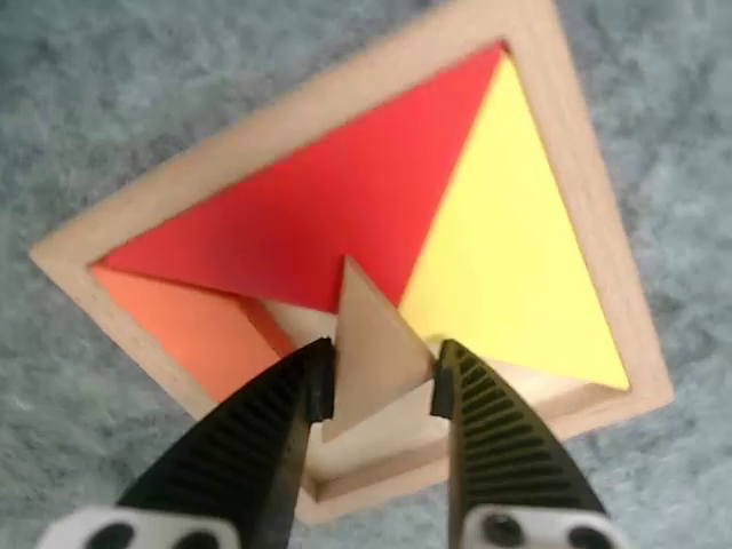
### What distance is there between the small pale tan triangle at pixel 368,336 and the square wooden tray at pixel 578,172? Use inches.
2.6 in.

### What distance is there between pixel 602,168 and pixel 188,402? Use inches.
5.4 in.

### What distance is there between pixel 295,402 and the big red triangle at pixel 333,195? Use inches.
2.0 in.

